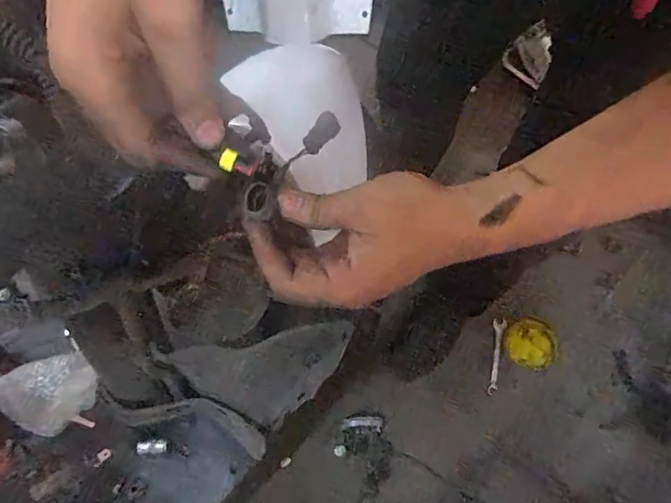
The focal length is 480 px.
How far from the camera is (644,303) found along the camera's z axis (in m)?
1.035

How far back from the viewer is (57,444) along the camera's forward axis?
593 millimetres

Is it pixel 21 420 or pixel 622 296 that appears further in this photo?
pixel 622 296

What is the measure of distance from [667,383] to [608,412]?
0.428 ft

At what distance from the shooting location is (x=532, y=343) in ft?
3.271

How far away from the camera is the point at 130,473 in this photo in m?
0.618

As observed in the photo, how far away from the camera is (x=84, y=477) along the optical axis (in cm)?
59.2

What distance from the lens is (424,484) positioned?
921mm

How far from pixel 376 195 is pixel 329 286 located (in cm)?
5.8

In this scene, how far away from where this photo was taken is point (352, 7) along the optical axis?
1.243 meters

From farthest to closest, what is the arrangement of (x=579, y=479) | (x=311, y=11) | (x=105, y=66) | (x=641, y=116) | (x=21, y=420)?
(x=311, y=11) → (x=579, y=479) → (x=21, y=420) → (x=641, y=116) → (x=105, y=66)

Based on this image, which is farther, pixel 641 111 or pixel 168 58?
pixel 641 111

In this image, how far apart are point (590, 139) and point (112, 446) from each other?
2.116 feet

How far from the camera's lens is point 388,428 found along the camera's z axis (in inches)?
38.06

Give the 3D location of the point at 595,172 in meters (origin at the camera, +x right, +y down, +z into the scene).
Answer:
(0.134, -0.041, 0.250)

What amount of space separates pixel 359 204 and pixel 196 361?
0.478 m

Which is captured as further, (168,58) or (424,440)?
(424,440)

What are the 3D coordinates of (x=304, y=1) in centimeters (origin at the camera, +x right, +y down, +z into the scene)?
(-7.5, -60.6, 117.6)

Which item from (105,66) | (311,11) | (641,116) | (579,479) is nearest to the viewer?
(105,66)

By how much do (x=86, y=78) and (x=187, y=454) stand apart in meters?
0.562

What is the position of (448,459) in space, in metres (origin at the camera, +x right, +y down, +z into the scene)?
(0.225, 0.415, 0.945)

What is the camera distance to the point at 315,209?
0.281 metres

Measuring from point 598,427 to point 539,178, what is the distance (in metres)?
0.893
